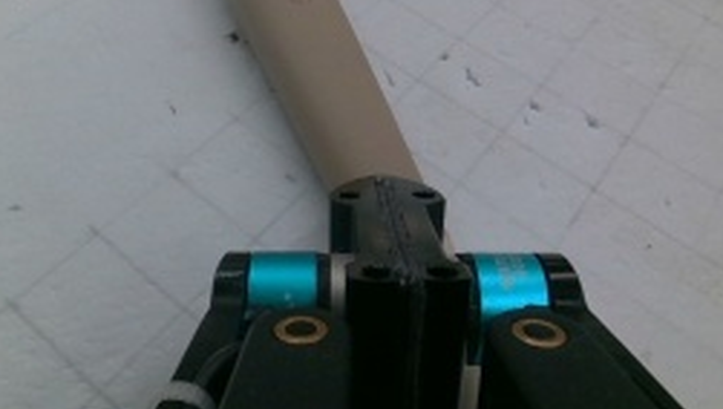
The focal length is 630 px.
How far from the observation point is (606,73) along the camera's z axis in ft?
0.540

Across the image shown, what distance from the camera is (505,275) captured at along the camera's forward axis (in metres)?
0.081

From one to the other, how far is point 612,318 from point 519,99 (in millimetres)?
57

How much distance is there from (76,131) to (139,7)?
42 millimetres

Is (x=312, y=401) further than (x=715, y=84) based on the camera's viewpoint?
No

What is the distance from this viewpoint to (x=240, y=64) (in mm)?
149

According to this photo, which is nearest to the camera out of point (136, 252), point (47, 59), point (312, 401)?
point (312, 401)

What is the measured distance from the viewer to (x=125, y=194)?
0.125m

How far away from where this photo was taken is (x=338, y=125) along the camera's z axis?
0.115m

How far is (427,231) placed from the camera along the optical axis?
8.6 cm

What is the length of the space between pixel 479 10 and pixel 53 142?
0.114 m

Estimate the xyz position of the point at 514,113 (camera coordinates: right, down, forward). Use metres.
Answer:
(0.036, -0.022, 0.153)

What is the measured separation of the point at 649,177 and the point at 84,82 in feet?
0.431

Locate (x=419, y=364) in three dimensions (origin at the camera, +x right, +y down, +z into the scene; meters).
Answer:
(0.007, 0.019, 0.076)

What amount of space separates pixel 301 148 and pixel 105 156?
42 mm

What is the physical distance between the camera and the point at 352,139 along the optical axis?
0.369 feet

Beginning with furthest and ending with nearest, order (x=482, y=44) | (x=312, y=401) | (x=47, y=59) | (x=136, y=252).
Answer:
1. (x=482, y=44)
2. (x=47, y=59)
3. (x=136, y=252)
4. (x=312, y=401)

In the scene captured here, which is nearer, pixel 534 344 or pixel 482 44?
pixel 534 344

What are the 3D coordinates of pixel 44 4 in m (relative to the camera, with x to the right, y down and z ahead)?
(-0.080, -0.050, 0.151)

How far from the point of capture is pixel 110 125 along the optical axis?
0.438 feet

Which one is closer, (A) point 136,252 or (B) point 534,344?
(B) point 534,344

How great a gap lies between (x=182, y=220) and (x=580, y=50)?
113 mm

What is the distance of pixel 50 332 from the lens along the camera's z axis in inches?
4.21
